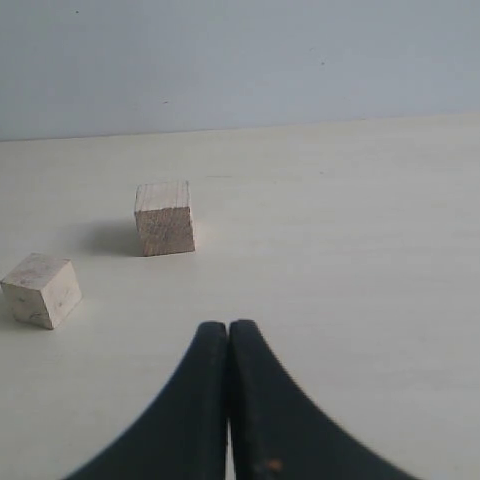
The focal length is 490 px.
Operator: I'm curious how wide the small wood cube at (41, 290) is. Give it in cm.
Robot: 6.0 cm
